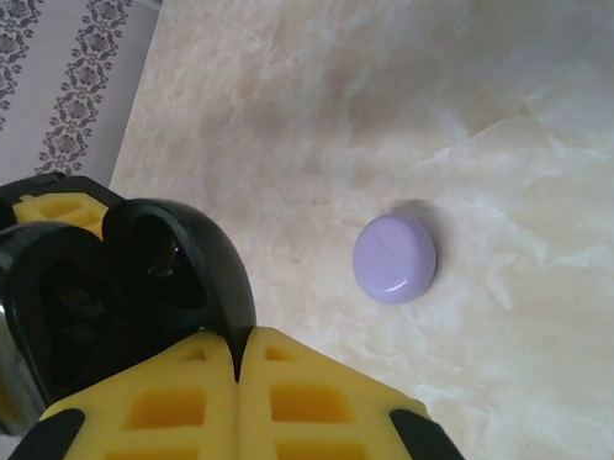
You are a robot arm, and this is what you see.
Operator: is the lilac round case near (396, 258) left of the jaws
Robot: no
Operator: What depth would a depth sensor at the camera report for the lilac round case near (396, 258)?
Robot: Around 253 mm.
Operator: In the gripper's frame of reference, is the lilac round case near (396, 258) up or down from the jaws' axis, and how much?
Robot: 78 mm down.
